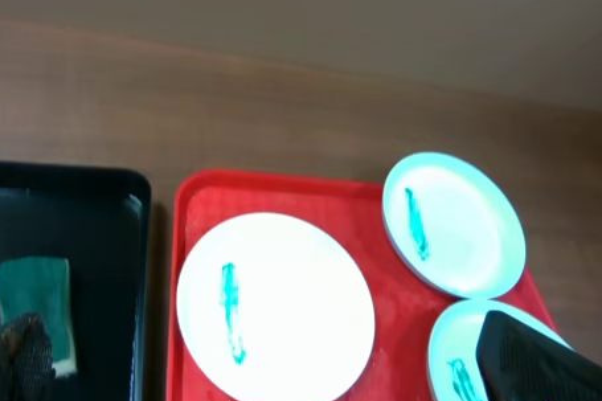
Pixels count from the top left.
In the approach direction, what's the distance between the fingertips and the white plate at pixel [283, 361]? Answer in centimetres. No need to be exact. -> 20 cm
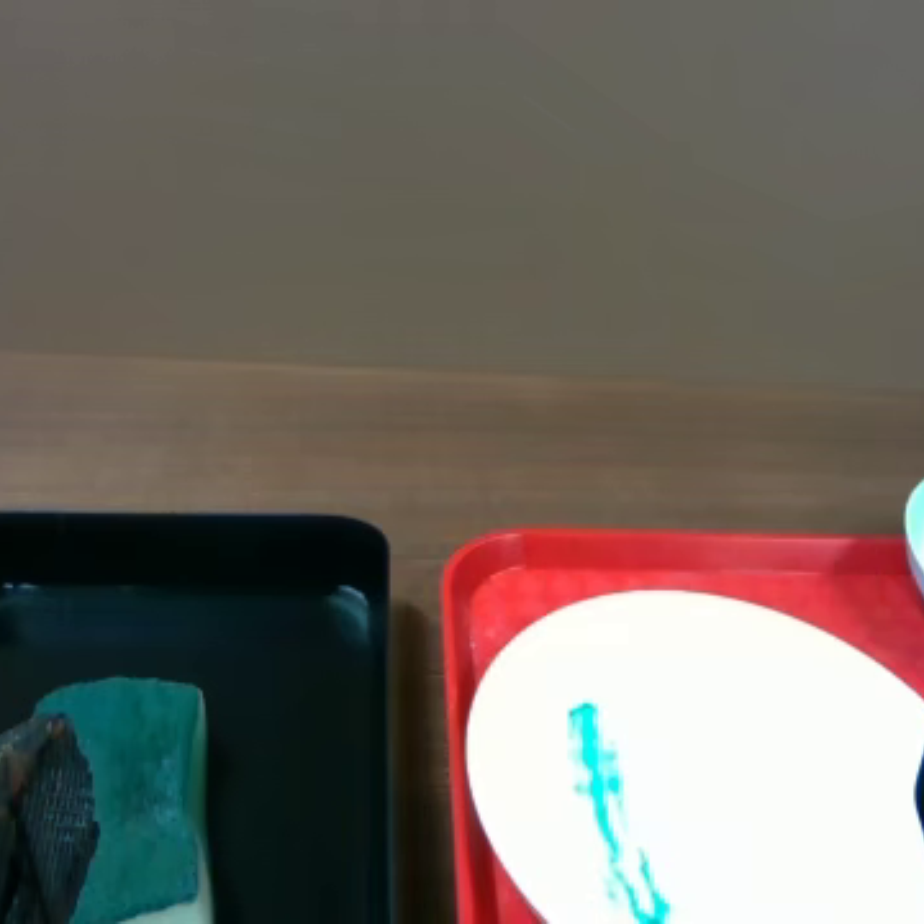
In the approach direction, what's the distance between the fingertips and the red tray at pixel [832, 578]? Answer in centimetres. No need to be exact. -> 29 cm
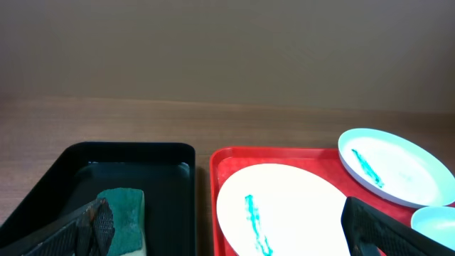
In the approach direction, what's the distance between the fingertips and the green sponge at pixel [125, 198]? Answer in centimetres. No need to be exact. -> 14 cm
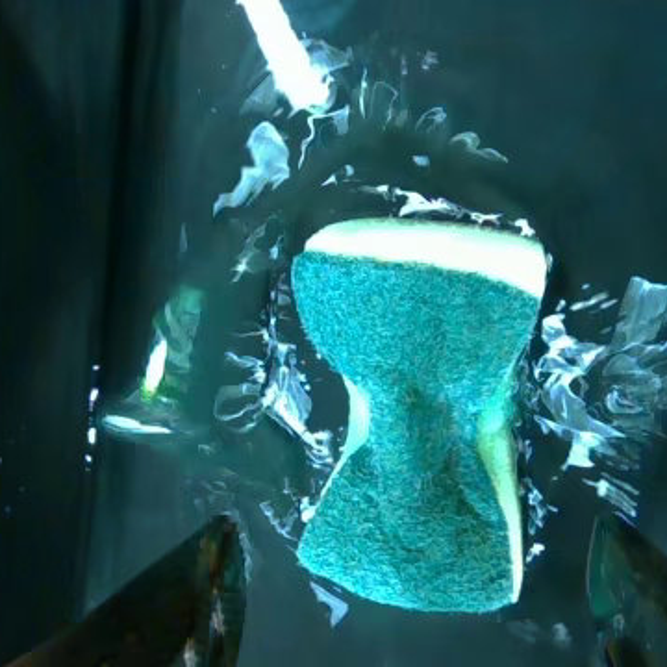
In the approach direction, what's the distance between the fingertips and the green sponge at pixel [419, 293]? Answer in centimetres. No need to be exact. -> 4 cm
